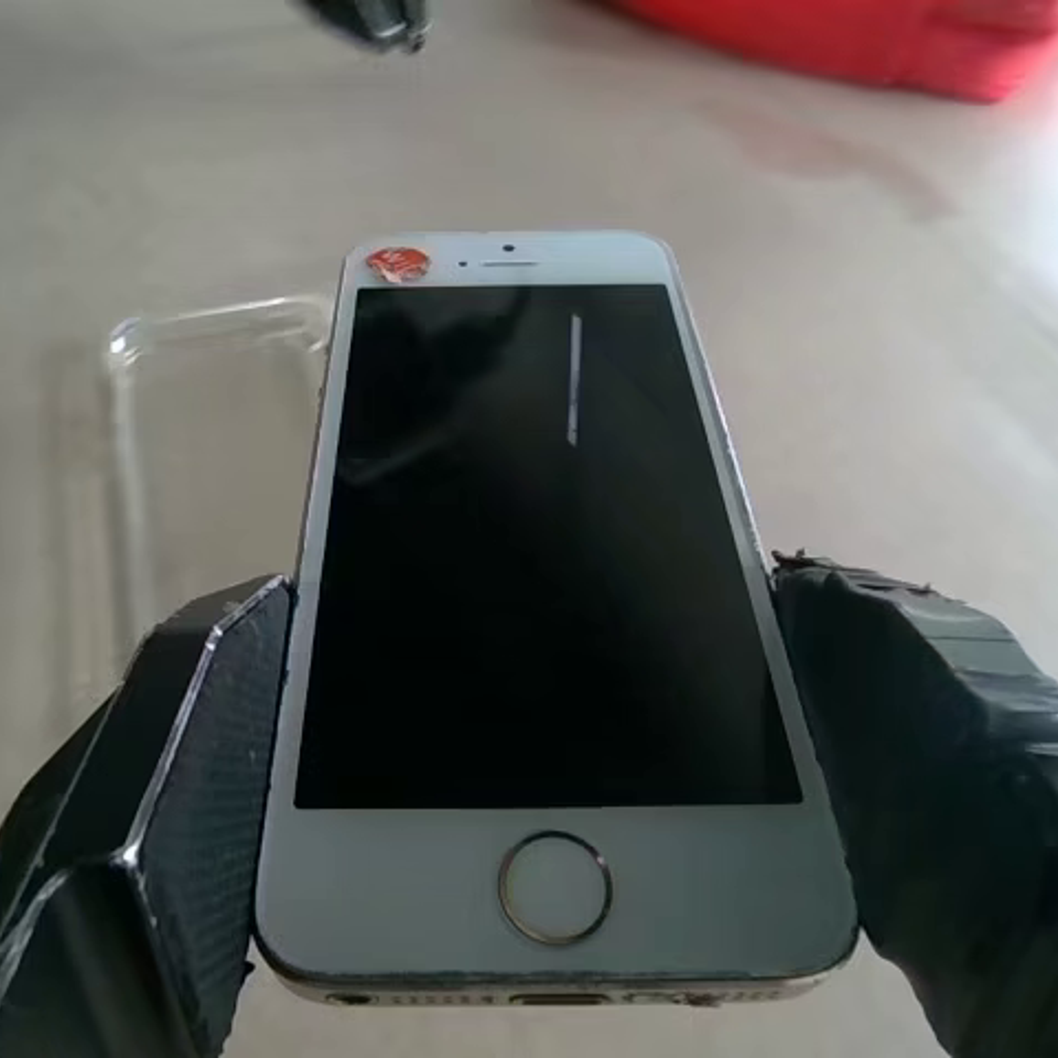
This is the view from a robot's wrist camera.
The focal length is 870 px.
Let me know whether the phone at (545, 783) exceeds 40 mm in width. Write 1 for yes and 0 for no.

1

In this image, which is closer: the small red sticker at (400, 263) or the phone at (545, 783)?

The phone

Tell me the distance between the small red sticker at (400, 263) and the home button at (556, 880).

102 mm

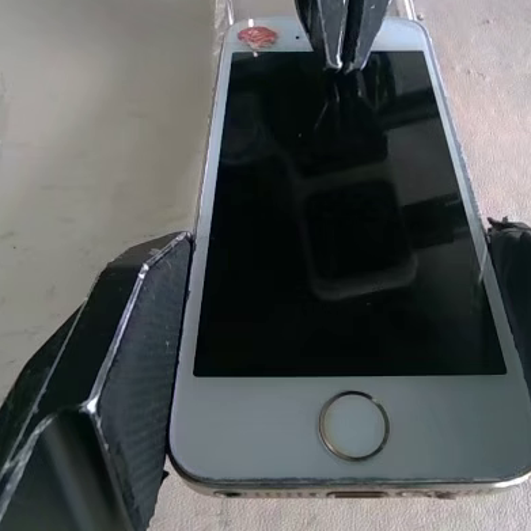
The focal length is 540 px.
In this image, which is closer: the small red sticker at (258, 38) or the phone at (348, 361)?

The phone

Tell me the distance between the phone at (348, 361) and the home button at (355, 421).

9 mm

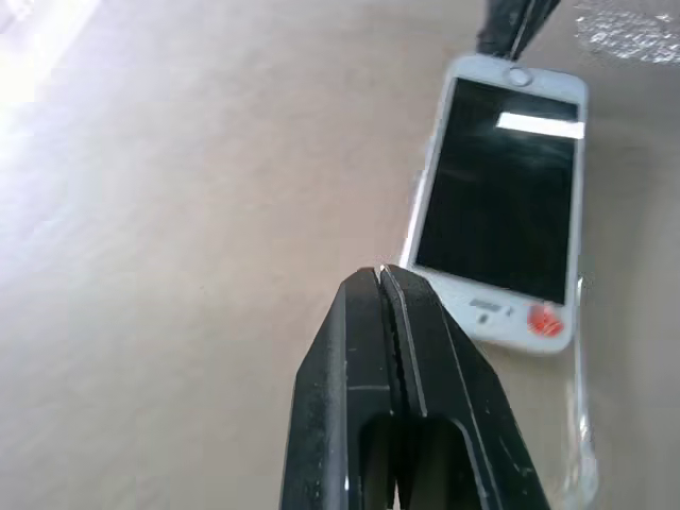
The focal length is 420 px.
In this image, which is closer: the phone at (523, 135) or the small red sticker at (544, 321)?

The small red sticker

Tell me the distance between the phone at (523, 135) and the small red sticker at (544, 321).

78 mm

